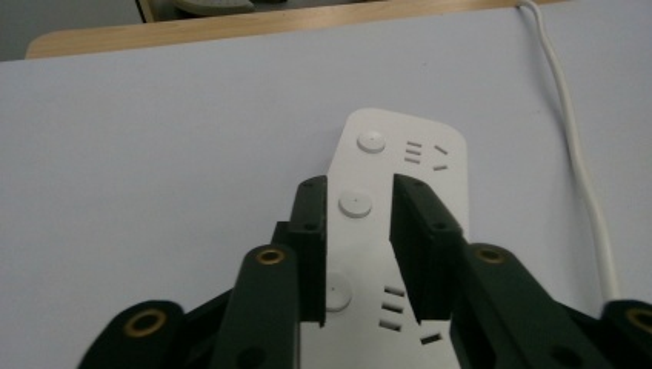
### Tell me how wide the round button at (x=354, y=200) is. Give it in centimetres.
Roughly 1.4 centimetres

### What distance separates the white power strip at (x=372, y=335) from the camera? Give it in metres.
Roughly 0.112 metres

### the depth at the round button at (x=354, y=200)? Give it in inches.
Roughly 5.7 inches

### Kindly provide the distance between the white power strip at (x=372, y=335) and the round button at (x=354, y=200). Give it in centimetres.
Roughly 5.6 centimetres

